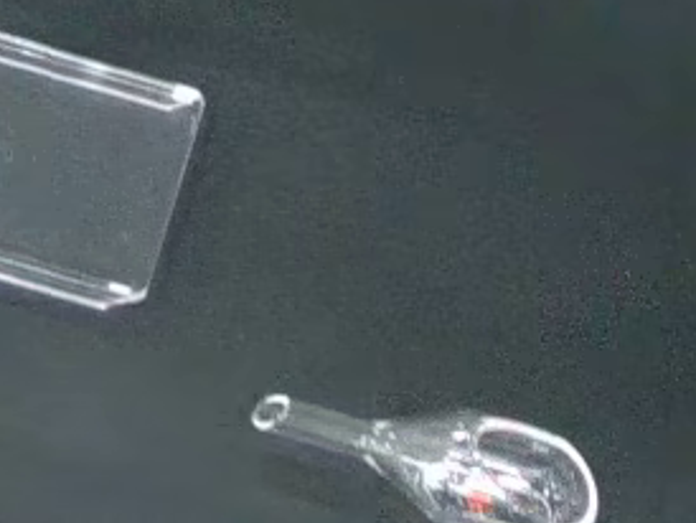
From where the camera stands, is pixel (565, 130) or pixel (34, 516) closer?
Answer:
pixel (34, 516)
Depth estimate for pixel (74, 371), please.
Answer:
47.7 centimeters
What's the distance to pixel (62, 107) from the camera position?
Answer:
53.8 centimeters
For this image, determine the depth of pixel (425, 120).
Answer:
58.1 centimeters
